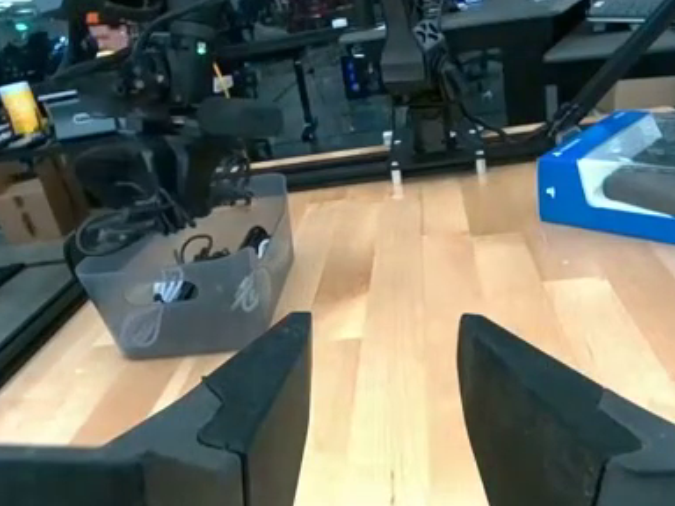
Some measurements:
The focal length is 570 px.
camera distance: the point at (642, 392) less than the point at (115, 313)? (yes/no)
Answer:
Yes
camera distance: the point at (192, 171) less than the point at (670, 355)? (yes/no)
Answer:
No
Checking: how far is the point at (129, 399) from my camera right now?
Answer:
About 406 mm
